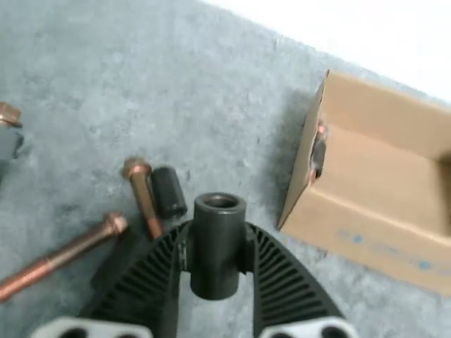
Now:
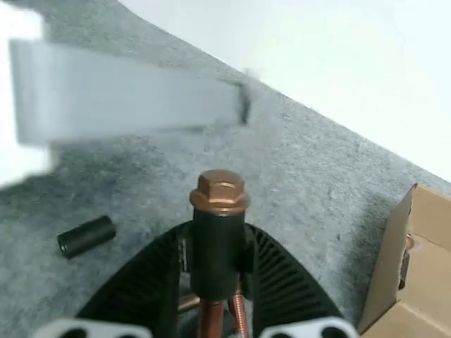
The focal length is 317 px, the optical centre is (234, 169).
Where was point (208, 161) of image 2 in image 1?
[106, 82]
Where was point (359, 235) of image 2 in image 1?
[279, 136]
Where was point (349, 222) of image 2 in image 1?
[268, 125]
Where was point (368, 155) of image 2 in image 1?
[286, 52]
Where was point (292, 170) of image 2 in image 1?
[206, 79]
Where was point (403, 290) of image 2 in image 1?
[319, 178]
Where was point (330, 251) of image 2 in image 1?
[250, 157]
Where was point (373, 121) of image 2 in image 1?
[290, 13]
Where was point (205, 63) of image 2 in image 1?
out of view
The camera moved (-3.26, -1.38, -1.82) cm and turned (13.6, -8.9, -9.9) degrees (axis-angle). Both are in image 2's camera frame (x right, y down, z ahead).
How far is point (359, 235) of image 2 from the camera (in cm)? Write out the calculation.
In image 1: (279, 136)
Lens distortion: small
With the camera's turn undone = (279, 136) rotated by (-13.6, 8.9, 9.9) degrees = (330, 225)
Parallax in x = 330 - 359 = -29 px
Pixels from centre = 330 - 234 = 96 px
Depth = (focal length × move right - pixels from centre × move ahead) / parallax = (317 × (-3.26) - 96 × (-1.82)) / (-29) = (-1033.42 - (-174.72)) / (-29) = -858.7 / (-29) = 29.6 cm
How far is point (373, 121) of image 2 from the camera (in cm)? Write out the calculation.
In image 1: (290, 13)
Lens distortion: small
With the camera's turn undone = (290, 13) rotated by (-13.6, 8.9, 9.9) degrees = (355, 109)
Parallax in x = 355 - 373 = -18 px
Pixels from centre = 355 - 234 = 121 px
Depth = (focal length × move right - pixels from centre × move ahead) / parallax = (317 × (-3.26) - 121 × (-1.82)) / (-18) = (-1033.42 - (-220.22)) / (-18) = -813.2 / (-18) = 45.2 cm
